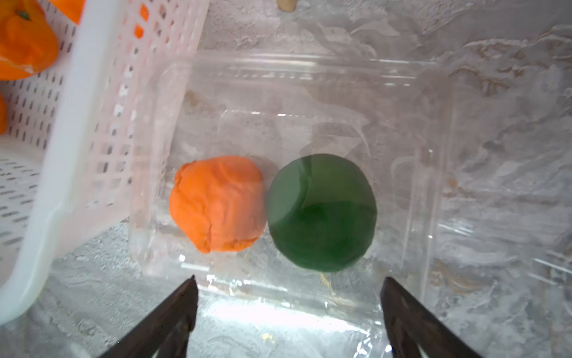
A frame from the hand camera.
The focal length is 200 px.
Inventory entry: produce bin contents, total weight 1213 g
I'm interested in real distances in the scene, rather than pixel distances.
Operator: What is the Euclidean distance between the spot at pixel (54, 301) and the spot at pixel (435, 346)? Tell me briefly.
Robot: It's about 331 mm.
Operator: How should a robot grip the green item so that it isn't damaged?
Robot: Gently, around its sides
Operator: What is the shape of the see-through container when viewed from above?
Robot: Roughly rectangular
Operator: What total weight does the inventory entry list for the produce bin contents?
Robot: 1213 g
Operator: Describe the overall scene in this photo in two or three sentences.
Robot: A clear plastic container holding one orange item and one dark green item, both resembling fruit or vegetables, sits on a grey, marbled surface. Part of a white perforated basket with more orange items is on the left. Two dark, blurry gripper fingers reach in from the bottom edge.
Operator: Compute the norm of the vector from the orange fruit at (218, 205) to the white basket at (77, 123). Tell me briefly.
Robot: About 76 mm.
